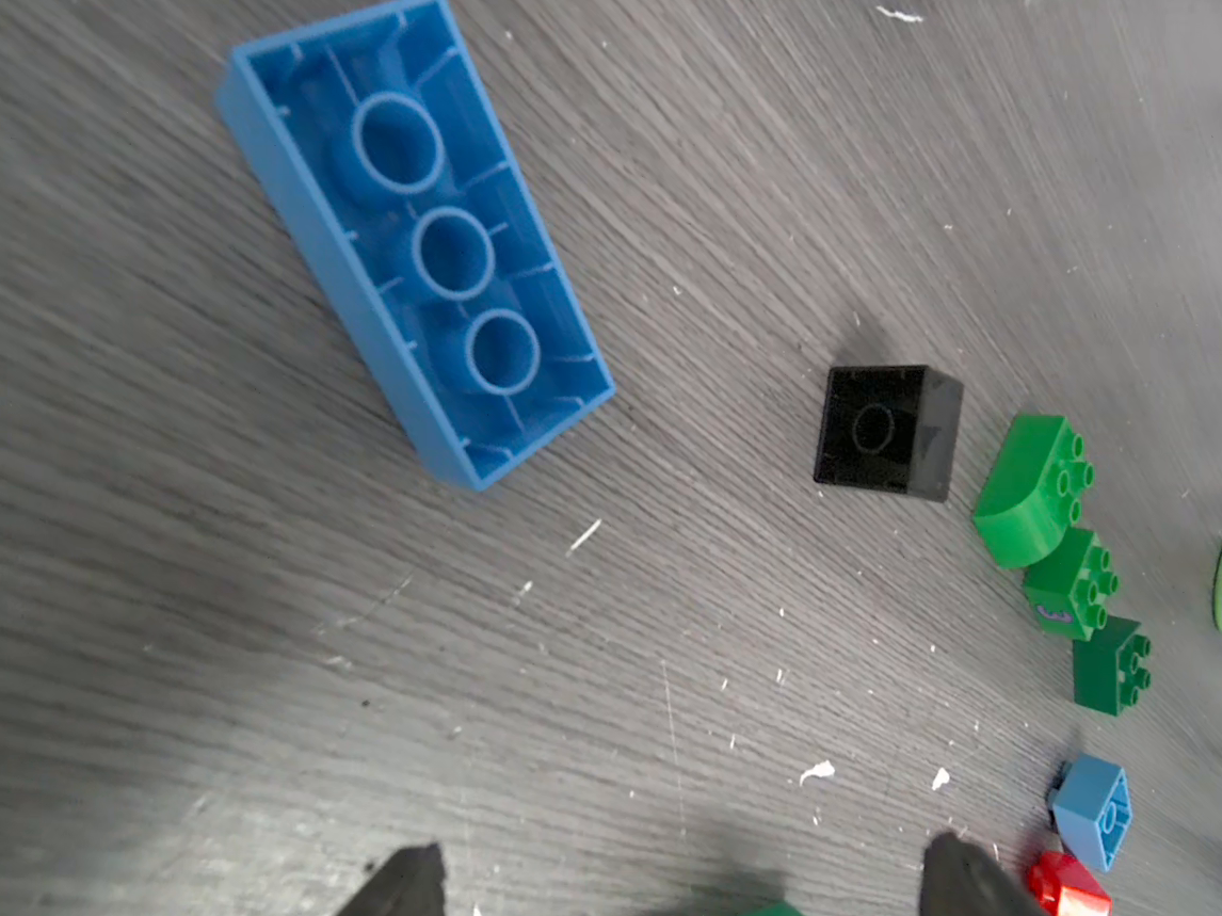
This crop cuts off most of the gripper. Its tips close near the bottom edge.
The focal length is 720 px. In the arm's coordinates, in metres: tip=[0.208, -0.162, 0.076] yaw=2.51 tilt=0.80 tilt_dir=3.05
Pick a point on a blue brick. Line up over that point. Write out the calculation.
Blue brick: at (353, 105)
Going straight down, the gripper lands at: (464, 732)
Offset right in the image ≈ -0.022 m
Offset up in the image ≈ 0.101 m
Image right, in the arm's axes = (cos(yaw), sin(yaw)) = (cos(2.51), sin(2.51)) = (-0.807, 0.590)
Image up, in the arm's axes = (-sin(yaw), cos(yaw)) = (-0.590, -0.807)
Move = offset right * image right + offset up * image up = -0.022 * (-0.807, 0.590) + 0.101 * (-0.590, -0.807) = (-0.042, -0.094) m
Goal = tip + move = (0.208, -0.162) + (-0.042, -0.094) = (0.166, -0.256) m
Distance to move = sqrt((-0.042)^2 + (-0.094)^2) = 0.103 m
Already lined up (within 0.02 m)? 0.103 >= 0.02, so no
